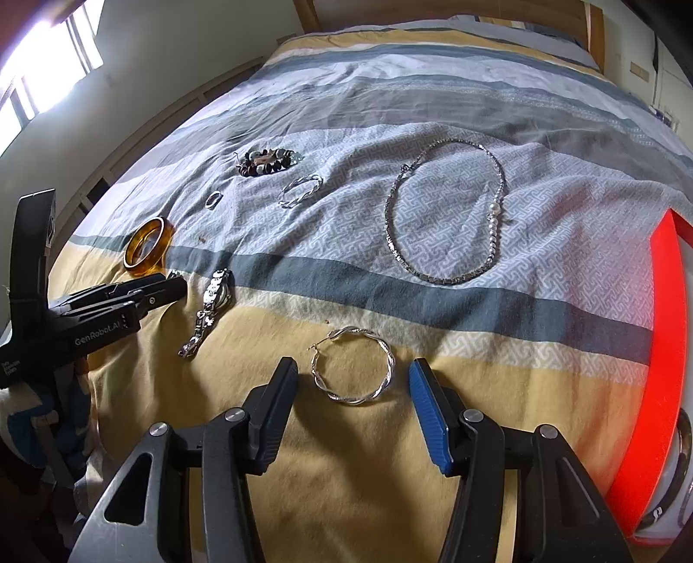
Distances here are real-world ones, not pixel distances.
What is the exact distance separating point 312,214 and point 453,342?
4.91 inches

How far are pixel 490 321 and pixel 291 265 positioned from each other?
4.60 inches

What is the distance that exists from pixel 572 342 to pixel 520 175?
0.139m

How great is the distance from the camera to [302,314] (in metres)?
0.140

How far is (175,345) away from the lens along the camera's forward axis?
150 millimetres

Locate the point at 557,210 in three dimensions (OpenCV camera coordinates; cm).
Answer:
(14.5, -6.0, 14.1)

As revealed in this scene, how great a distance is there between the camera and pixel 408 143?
0.206 metres

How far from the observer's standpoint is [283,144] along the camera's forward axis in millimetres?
261

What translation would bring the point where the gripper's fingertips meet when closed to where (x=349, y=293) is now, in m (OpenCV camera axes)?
(-0.003, -0.038, 0.011)

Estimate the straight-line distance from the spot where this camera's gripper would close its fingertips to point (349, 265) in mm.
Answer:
58

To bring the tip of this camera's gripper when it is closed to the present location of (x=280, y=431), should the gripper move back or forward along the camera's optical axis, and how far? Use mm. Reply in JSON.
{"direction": "back", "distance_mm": 44}

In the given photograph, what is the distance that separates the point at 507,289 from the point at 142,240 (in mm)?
355

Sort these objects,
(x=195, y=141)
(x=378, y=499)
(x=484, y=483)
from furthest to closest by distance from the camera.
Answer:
(x=195, y=141), (x=378, y=499), (x=484, y=483)

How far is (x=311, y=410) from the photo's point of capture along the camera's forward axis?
0.112m

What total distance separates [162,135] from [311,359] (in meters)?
1.616

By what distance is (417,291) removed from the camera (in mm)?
133

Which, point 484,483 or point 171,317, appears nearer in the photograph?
point 484,483

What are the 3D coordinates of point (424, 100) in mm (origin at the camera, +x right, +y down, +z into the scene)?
(92, -248, 265)

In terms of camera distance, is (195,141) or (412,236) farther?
(195,141)

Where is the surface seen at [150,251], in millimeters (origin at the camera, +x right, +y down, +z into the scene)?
(-207, -45, 214)

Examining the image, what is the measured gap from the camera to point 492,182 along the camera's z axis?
0.551 feet

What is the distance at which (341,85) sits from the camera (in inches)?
14.57

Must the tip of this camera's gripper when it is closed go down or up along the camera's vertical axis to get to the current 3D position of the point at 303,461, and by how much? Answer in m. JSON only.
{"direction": "down", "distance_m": 0.036}

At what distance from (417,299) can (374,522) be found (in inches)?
4.21

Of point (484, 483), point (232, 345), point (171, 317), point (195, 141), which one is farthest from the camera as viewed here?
point (195, 141)

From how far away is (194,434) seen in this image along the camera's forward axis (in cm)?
6.7

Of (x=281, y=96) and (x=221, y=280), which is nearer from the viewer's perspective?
(x=221, y=280)
